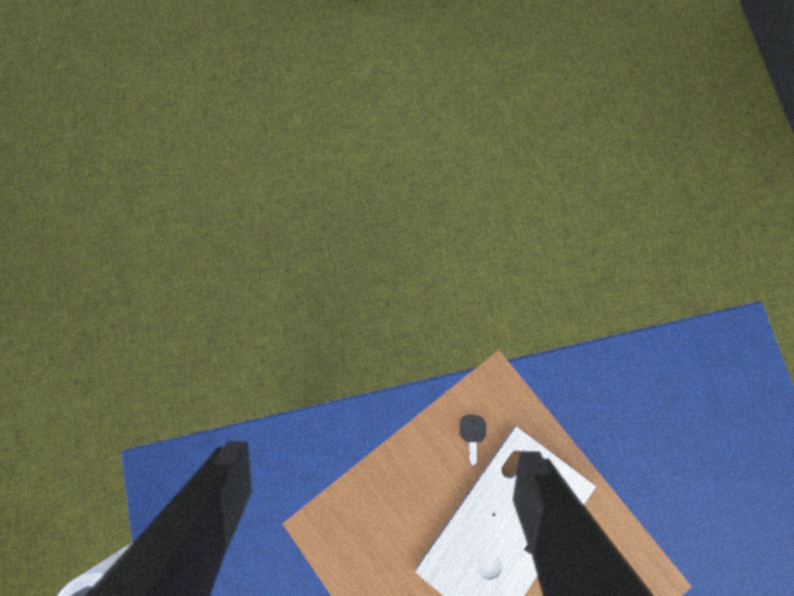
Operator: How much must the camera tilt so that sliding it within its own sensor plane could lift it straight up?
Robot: 81°
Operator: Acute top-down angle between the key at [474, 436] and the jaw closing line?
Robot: 90°
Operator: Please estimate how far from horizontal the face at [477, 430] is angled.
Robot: 0°
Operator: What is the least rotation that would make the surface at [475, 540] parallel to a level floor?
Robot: 0°
